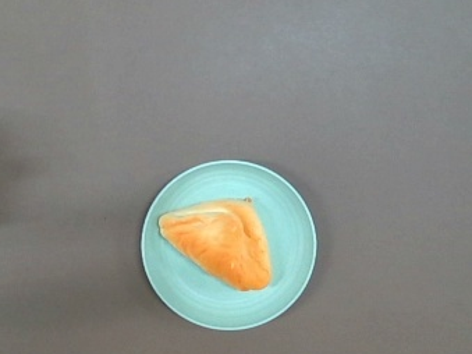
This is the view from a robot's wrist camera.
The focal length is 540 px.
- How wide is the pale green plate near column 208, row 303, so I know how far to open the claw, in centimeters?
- It measures about 20.1 cm.
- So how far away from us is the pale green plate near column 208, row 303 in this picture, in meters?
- Roughly 0.639 m from the viewpoint.
